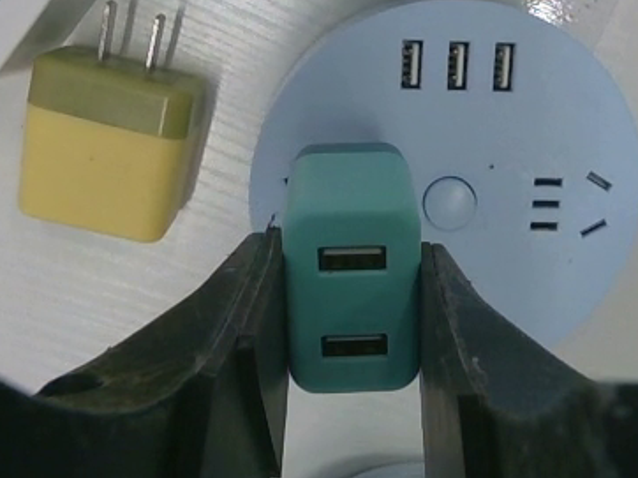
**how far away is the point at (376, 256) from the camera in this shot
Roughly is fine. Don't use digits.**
one hundred twenty-eight millimetres

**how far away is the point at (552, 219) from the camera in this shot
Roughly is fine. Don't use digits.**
one hundred eighty-four millimetres

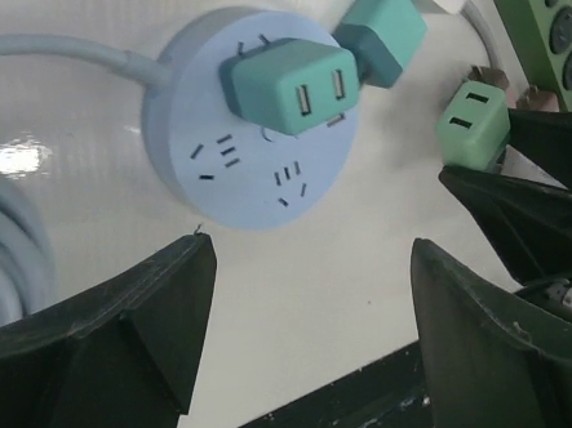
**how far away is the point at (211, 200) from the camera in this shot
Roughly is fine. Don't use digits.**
two hundred thirty-eight millimetres

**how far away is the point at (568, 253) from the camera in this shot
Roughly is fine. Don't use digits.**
two hundred forty-five millimetres

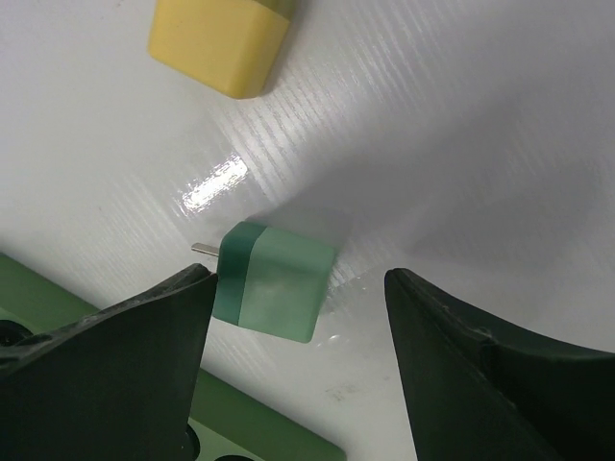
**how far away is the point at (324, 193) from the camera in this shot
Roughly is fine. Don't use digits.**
one hundred sixty-four millimetres

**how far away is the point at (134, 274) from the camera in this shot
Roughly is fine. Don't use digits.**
one hundred ninety-seven millimetres

